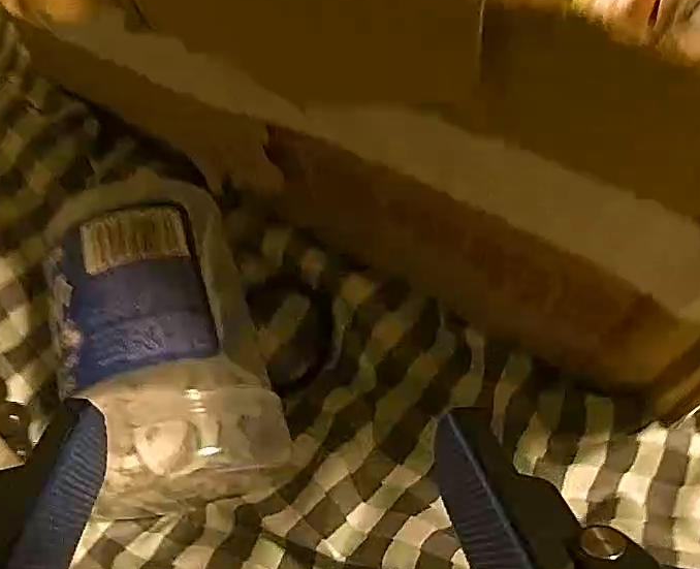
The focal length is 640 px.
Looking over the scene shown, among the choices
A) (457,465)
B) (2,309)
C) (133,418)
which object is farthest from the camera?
(2,309)

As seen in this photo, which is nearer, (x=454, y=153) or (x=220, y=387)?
(x=454, y=153)

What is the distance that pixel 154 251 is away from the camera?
16.5cm

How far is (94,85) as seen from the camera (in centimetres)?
18.5

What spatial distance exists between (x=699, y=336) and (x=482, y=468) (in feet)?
0.19

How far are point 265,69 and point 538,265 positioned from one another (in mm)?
69

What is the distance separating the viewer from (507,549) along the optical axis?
0.08 metres

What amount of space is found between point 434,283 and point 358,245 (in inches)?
1.00

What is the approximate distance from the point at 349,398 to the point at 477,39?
0.13 metres

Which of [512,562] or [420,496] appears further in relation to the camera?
[420,496]

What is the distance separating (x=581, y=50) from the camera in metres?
0.07

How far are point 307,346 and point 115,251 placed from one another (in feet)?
0.22

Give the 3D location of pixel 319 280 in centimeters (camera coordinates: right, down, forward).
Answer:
(-1.0, -0.1, 20.3)

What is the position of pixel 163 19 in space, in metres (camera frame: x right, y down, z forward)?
(-0.037, -0.054, 0.118)

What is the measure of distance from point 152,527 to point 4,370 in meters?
0.07

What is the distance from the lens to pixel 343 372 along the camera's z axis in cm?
19.4

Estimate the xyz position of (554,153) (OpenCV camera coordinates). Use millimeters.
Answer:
(32, -20, 95)

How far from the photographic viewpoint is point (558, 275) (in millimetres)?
131

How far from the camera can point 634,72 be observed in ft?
0.24

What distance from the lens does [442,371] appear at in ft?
0.62

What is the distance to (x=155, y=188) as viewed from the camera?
175 millimetres

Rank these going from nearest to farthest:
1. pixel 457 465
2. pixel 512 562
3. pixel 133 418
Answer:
pixel 512 562 < pixel 457 465 < pixel 133 418

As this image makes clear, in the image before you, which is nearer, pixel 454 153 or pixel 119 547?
pixel 454 153
